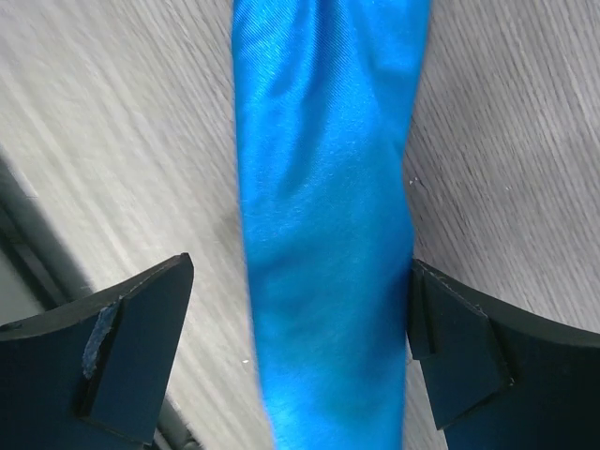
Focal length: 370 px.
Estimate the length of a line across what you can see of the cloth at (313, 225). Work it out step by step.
True size ≈ 6.8 cm
Edge pixels: (243, 225), (411, 225)
Size in pixels = 411 - 243 = 168 px
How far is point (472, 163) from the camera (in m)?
0.144
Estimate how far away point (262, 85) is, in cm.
14.1
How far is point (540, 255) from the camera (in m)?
0.149
